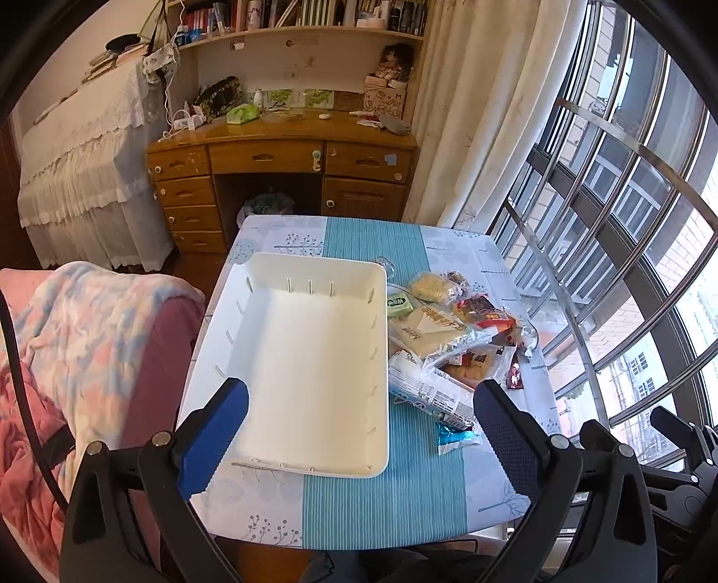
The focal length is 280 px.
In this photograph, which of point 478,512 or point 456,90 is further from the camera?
point 456,90

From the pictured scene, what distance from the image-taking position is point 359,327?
46.6 cm

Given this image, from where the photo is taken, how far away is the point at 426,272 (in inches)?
20.78

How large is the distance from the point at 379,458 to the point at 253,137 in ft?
3.539

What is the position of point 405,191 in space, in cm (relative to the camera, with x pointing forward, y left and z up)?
(105.3, -19.9, 46.1)

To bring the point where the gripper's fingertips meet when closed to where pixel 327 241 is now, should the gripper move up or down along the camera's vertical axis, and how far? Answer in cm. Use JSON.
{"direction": "up", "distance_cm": 17.0}

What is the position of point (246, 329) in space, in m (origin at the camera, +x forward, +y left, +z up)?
(0.437, 0.186, -0.043)

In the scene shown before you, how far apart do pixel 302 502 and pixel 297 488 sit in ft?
0.067

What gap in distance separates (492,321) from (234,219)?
1.312 meters

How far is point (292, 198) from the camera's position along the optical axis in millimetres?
1424

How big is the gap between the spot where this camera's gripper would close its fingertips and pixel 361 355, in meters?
0.307

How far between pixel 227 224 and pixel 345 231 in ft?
2.963

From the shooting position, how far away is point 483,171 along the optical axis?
1.698 feet

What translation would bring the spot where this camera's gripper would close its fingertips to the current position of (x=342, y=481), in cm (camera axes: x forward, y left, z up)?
(18.2, 1.9, -20.1)

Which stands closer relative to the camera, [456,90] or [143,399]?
[456,90]

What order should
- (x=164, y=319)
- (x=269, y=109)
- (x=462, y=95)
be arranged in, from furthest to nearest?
1. (x=269, y=109)
2. (x=164, y=319)
3. (x=462, y=95)

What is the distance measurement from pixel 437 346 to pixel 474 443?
0.169 m

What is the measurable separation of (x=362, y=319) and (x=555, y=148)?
25.40 inches

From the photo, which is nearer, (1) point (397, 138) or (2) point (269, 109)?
(1) point (397, 138)

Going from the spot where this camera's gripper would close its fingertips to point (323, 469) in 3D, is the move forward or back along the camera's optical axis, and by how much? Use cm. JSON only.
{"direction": "forward", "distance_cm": 19.1}

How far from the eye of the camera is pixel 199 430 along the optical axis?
0.073 metres

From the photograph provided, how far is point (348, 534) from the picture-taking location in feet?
0.877

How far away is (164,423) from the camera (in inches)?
21.99

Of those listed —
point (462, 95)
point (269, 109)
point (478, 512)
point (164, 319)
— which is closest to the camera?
point (478, 512)

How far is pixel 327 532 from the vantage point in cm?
26.5

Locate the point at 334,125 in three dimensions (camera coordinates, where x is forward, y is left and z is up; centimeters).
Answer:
(95.2, 9.4, 72.4)

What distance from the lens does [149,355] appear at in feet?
1.711
